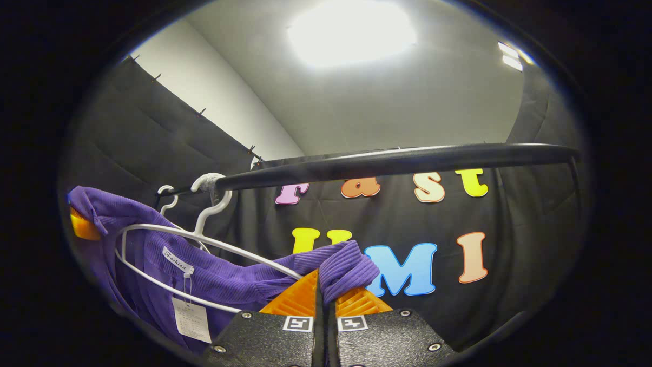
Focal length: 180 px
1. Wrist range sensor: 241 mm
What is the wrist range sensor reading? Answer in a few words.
241 mm
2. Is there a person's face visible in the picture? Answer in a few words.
No, there isn't.
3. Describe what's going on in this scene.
A gripper with orange fingers is at the collar of a purple garment on a white hanger. A black rail runs across the view, and colourful letters are fixed to a dark curtain behind it.
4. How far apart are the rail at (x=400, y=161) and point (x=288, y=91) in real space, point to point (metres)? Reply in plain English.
That's roughly 2.355m.
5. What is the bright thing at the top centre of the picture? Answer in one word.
Light
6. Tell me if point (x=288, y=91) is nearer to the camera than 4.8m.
Yep
